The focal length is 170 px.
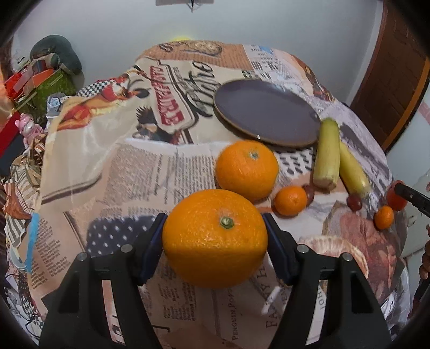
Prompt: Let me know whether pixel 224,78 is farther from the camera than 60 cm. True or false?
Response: false

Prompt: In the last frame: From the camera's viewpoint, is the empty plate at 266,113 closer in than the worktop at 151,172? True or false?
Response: false

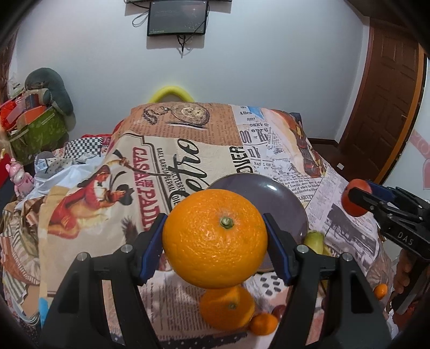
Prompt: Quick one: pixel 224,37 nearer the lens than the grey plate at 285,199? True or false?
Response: false

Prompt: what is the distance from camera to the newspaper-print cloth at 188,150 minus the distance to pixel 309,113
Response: approx. -108.8 cm

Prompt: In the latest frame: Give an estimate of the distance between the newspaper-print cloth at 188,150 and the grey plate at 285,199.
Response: approx. 25.7 cm

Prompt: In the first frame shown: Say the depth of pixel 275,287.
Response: approx. 10.6 cm

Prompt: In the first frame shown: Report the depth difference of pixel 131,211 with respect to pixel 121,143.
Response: approx. -5.3 cm

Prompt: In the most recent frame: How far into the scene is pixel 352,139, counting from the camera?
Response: approx. 151.8 cm

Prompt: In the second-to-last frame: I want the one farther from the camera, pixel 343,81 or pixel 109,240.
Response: pixel 343,81

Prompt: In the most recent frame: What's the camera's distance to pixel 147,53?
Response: approx. 87.2 cm

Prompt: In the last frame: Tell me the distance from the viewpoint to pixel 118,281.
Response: approx. 4.9 cm

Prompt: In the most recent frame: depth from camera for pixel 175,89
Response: approx. 108.8 cm

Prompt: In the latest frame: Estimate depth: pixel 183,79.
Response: approx. 107.9 cm

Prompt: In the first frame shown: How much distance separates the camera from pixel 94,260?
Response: approx. 6.0 cm

